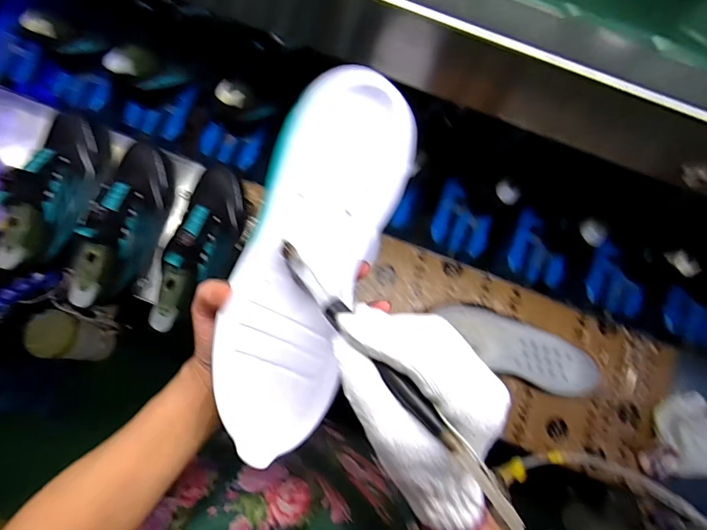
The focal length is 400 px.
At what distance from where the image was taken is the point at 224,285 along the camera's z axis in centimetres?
28.0

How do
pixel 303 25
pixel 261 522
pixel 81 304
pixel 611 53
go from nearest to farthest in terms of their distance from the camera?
pixel 261 522
pixel 611 53
pixel 81 304
pixel 303 25

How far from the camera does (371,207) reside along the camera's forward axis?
285 mm

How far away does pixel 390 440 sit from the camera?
0.233 meters

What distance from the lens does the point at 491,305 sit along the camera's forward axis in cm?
66.6

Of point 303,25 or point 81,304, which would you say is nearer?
point 81,304

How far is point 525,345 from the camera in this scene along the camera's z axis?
63.8 cm

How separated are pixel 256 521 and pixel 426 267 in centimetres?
44.4

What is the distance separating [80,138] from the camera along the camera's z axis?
0.551 metres

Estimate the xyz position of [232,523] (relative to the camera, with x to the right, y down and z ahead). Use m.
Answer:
(-0.099, 0.208, 0.313)

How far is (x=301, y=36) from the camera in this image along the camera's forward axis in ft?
1.830

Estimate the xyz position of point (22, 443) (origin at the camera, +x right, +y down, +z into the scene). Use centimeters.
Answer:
(-95.5, 51.6, 105.1)

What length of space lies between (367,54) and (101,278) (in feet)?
1.691

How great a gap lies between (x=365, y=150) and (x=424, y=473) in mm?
204

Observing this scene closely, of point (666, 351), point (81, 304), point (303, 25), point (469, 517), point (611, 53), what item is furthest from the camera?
point (666, 351)

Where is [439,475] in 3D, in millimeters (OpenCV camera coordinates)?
(48, 121, 236)

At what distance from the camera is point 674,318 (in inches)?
28.65

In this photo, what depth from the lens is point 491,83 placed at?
0.643 metres

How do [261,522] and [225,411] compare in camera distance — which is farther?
[261,522]

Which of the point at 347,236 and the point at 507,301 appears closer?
the point at 347,236

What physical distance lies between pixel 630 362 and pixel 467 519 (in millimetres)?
547

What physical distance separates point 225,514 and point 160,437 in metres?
0.083

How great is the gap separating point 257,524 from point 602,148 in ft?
2.230
